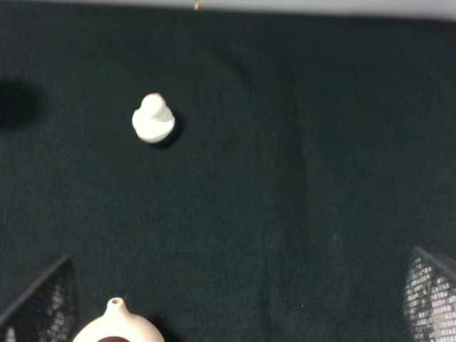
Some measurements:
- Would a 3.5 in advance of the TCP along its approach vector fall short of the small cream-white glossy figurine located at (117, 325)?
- Yes.
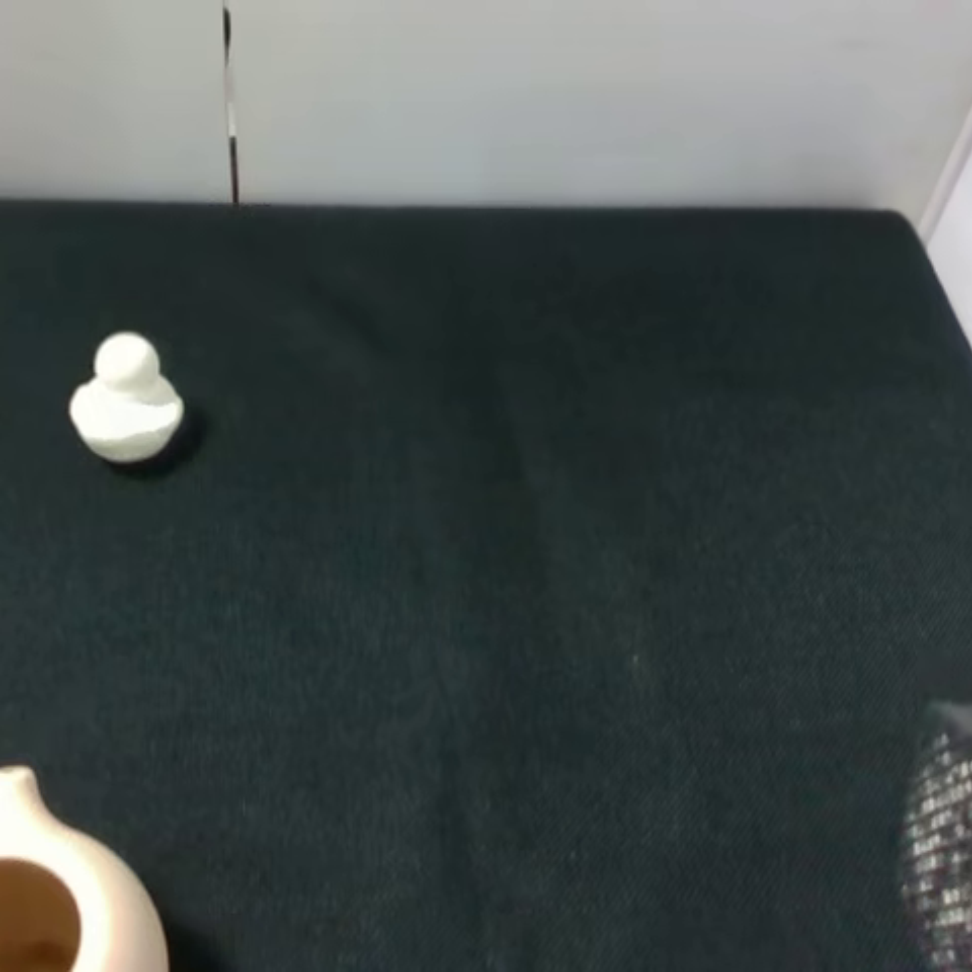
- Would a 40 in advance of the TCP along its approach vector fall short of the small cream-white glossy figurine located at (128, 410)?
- No.
